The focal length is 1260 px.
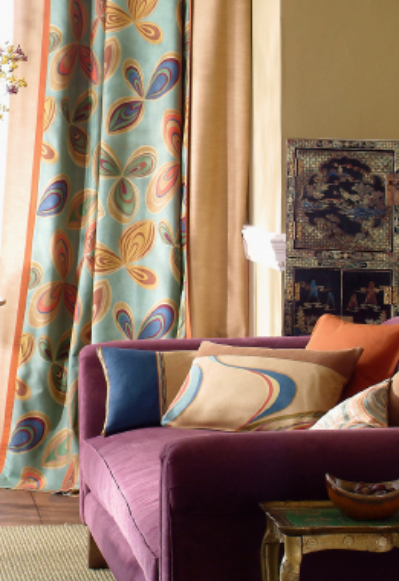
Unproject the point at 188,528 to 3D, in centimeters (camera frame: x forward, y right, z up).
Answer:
(272, -2, -50)

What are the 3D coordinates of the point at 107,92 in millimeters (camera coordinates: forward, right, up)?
(4872, -357, 771)

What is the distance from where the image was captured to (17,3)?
16.3ft

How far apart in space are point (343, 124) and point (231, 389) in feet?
4.17

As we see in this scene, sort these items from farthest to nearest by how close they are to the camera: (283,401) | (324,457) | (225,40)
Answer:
(225,40)
(283,401)
(324,457)

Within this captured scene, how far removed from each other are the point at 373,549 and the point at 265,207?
7.38 feet

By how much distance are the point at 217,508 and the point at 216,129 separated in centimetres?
243

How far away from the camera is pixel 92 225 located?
4.94 metres

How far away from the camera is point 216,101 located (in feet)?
16.0

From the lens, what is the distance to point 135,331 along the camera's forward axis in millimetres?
4969

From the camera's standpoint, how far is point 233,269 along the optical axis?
16.3ft

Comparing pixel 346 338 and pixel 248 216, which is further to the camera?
pixel 248 216

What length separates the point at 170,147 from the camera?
488 centimetres

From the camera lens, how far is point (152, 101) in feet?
16.1

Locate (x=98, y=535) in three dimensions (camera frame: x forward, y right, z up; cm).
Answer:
(362, -29, -69)

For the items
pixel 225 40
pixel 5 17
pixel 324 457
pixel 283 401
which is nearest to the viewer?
pixel 324 457

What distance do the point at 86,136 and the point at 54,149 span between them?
154 millimetres

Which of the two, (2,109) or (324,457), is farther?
(2,109)

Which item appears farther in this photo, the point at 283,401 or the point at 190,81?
the point at 190,81

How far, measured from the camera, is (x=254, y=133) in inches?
190

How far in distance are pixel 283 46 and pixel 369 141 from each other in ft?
1.67

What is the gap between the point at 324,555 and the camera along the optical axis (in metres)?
2.77

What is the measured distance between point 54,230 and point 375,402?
2195 millimetres
